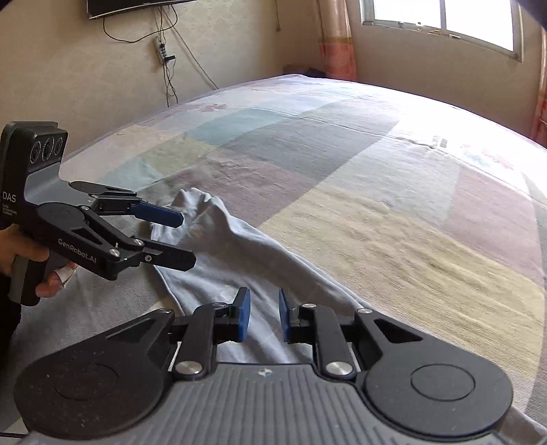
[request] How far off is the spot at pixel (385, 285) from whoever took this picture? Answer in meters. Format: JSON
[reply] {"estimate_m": 0.210}
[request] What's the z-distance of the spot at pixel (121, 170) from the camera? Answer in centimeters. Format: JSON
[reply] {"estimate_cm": 47.2}
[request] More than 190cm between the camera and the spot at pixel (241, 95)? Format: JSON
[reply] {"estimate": false}
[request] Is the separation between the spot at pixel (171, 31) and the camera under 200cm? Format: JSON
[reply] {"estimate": true}
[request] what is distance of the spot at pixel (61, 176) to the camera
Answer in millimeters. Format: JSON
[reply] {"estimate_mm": 564}
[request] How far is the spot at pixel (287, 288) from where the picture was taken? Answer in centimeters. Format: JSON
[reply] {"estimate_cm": 21.6}
